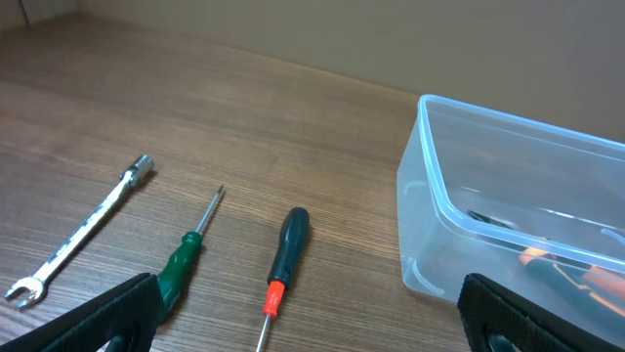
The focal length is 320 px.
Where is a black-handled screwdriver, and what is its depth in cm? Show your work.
Position in the image: (294, 233)
Endpoints: (268, 276), (291, 283)
Size in the image = sqrt((291 - 268)^2 + (283 - 276)^2) = 24 px
Real size: about 1.8 cm
Distance from the camera = focal length * real size / size in the image = 320 * 1.8 / 24 = 24.0 cm
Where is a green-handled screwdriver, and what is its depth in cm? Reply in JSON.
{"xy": [174, 274], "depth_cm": 22.0}
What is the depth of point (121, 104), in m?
0.383
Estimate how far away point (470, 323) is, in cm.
9.0
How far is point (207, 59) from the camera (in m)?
0.526
